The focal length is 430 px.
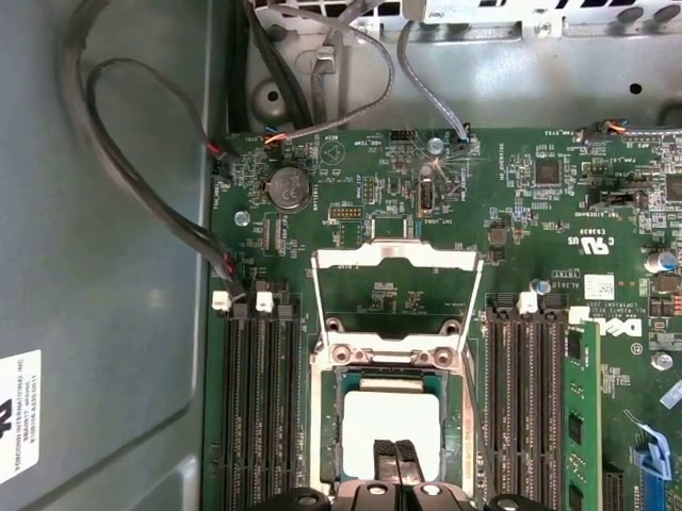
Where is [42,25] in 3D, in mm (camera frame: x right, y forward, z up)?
(-77, 108, 61)

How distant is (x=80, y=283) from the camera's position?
0.124 m

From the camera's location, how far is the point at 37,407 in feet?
0.358

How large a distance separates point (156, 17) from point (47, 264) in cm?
10.7

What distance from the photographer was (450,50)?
8.68 inches

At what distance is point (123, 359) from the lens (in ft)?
0.478

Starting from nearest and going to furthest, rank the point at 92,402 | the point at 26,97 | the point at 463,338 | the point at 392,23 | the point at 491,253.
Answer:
the point at 26,97
the point at 92,402
the point at 463,338
the point at 491,253
the point at 392,23

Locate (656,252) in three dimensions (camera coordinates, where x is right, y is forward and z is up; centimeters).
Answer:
(14.0, 18.7, 0.3)

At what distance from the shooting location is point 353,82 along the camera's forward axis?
0.226m

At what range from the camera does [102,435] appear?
0.444ft

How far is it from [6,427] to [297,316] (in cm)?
11.8

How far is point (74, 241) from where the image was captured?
0.397 ft

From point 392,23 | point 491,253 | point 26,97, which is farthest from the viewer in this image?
point 392,23

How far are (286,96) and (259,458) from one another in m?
0.182

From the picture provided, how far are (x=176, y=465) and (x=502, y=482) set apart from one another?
5.69 inches

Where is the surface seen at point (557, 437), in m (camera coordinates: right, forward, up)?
(0.096, 0.186, -0.079)

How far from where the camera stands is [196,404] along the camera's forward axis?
0.656ft

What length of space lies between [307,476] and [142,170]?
15.3 cm

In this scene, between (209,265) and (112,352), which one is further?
(209,265)

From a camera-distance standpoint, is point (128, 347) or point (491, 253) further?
point (491, 253)

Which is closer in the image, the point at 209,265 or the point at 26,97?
the point at 26,97

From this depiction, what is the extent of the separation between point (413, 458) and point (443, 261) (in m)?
0.067

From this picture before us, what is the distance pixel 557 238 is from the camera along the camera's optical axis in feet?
0.639
